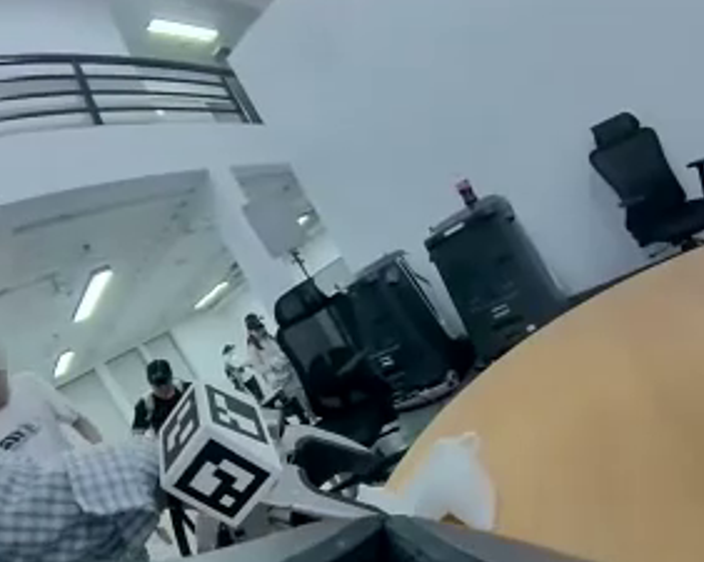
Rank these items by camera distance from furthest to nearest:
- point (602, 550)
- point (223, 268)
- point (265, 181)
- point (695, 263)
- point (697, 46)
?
point (223, 268)
point (265, 181)
point (697, 46)
point (695, 263)
point (602, 550)

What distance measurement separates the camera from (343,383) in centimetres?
171.3

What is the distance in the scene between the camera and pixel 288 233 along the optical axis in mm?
2237

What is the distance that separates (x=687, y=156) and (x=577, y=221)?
80.9 centimetres

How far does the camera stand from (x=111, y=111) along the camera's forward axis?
2324mm

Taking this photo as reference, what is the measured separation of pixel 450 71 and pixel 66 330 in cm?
428.2

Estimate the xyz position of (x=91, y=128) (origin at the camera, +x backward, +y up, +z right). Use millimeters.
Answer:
(-2032, 941, -1566)

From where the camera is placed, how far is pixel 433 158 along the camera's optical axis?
8.397 feet

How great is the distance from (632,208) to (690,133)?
0.650 m

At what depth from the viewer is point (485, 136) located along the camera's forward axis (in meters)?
2.348

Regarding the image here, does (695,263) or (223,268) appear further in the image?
(223,268)

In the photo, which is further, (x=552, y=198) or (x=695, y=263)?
(x=552, y=198)

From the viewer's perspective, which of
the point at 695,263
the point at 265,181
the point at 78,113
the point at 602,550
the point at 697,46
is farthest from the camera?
the point at 265,181

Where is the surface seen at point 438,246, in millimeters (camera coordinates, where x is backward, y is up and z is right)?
(-2185, 212, 502)

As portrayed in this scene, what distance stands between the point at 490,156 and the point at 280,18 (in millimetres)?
2069

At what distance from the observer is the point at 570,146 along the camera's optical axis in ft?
6.885

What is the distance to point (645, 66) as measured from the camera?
1.759 meters

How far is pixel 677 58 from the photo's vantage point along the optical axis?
1.647 metres

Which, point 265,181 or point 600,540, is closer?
point 600,540

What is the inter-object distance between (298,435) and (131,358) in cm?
487.6

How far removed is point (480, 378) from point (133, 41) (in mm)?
4204

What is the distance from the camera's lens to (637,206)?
1.806 metres

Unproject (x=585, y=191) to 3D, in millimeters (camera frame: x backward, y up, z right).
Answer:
(-2109, 606, 1445)
